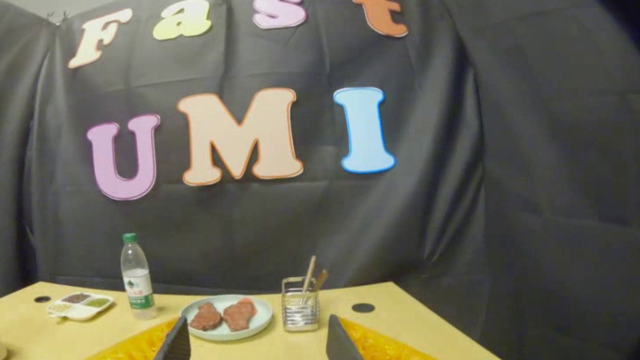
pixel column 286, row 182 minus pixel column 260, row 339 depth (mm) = 412
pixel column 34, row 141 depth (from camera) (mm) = 710
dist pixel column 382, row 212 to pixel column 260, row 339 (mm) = 567
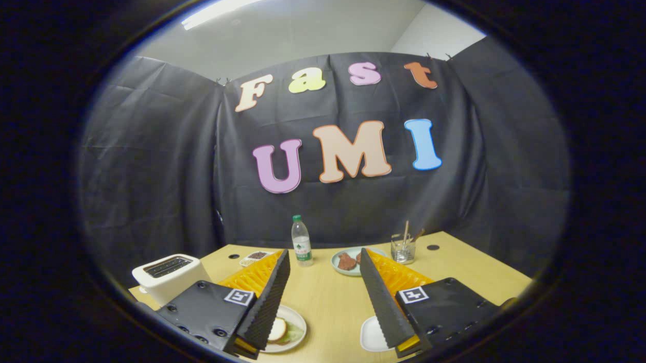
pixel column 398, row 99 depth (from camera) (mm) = 821
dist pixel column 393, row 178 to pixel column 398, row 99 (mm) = 550
